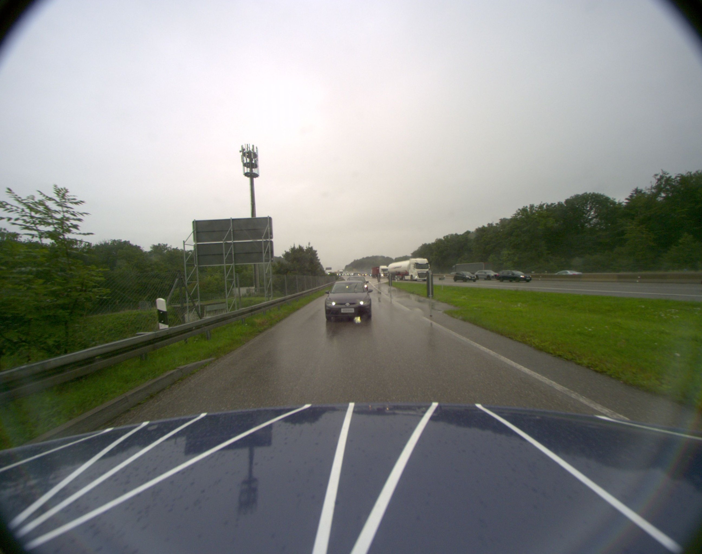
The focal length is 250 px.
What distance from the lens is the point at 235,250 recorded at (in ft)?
45.5

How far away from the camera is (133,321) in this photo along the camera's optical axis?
4.70 meters

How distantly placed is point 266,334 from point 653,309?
1375 centimetres

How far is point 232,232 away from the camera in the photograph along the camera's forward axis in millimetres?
13717

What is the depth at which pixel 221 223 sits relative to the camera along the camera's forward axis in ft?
45.4

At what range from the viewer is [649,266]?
61472 mm

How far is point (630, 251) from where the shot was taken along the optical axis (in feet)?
210

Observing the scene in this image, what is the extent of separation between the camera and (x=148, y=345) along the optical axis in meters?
3.99

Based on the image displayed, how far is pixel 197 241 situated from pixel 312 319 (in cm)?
869

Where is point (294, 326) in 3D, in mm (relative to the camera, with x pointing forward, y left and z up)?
(8880, 2087, -1694)

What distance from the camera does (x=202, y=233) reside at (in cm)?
1383

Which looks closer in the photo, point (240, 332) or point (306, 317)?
point (240, 332)

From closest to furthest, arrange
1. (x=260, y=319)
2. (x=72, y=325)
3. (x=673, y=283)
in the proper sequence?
1. (x=72, y=325)
2. (x=260, y=319)
3. (x=673, y=283)

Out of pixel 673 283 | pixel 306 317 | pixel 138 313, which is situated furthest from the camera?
pixel 673 283

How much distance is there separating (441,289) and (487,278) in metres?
23.8

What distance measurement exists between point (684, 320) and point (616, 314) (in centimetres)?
155

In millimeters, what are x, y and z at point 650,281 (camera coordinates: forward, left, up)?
(23752, -28734, -158)

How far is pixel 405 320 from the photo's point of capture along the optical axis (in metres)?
9.28

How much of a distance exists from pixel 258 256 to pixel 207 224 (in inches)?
131

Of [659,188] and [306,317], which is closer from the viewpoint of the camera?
[306,317]

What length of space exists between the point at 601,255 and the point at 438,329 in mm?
95540

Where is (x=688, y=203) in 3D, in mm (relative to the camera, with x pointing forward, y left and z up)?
(64745, -88370, 19990)

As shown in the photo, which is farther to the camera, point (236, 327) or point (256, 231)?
point (256, 231)
